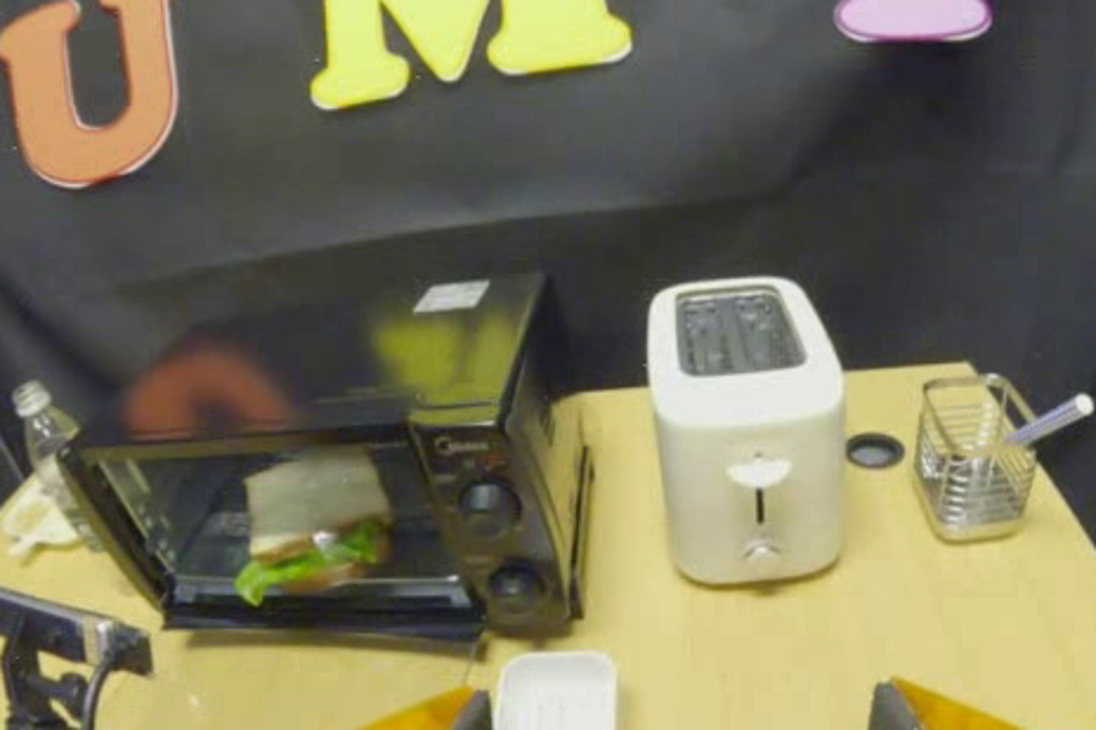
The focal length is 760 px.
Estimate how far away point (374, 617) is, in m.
0.49
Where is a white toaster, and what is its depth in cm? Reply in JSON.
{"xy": [749, 398], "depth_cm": 45.6}
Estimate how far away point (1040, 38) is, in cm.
65.9
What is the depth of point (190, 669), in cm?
47.3
